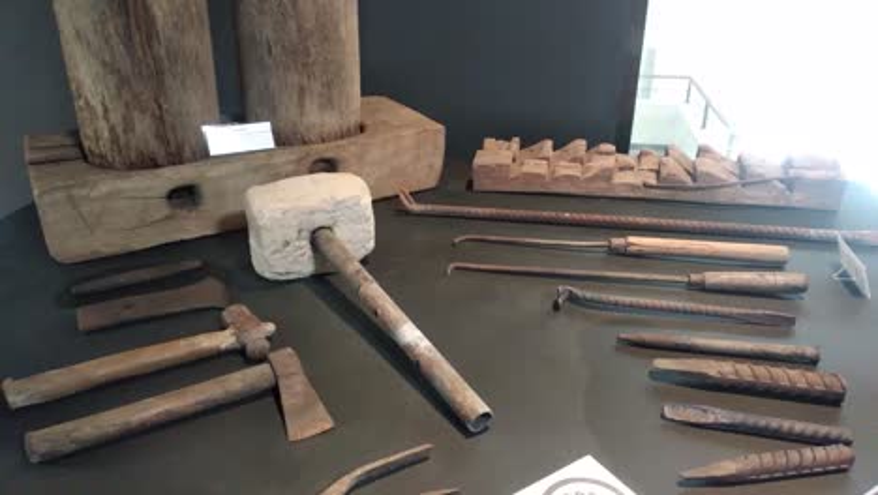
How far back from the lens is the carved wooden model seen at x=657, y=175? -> About 183 cm.
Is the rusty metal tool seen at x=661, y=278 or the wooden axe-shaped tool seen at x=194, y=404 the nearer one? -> The wooden axe-shaped tool.
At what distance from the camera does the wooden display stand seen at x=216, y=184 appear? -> About 163 cm.
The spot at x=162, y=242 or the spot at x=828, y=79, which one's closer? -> The spot at x=162, y=242.
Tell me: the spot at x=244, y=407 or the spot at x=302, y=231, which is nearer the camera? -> The spot at x=244, y=407.
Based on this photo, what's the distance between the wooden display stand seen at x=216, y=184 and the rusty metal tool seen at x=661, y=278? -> About 69 cm.
